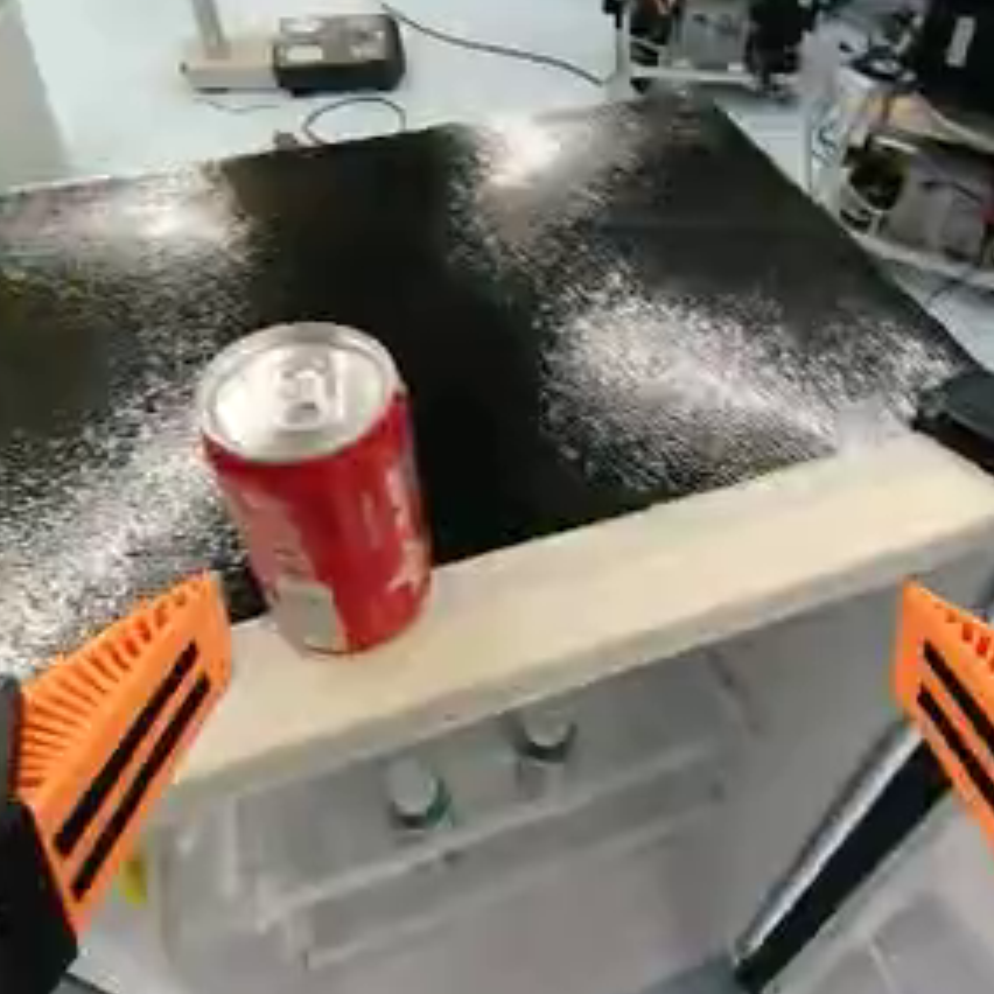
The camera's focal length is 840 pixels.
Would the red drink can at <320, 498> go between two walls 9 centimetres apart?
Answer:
Yes.
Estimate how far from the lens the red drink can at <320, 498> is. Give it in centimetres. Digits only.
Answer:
23.1
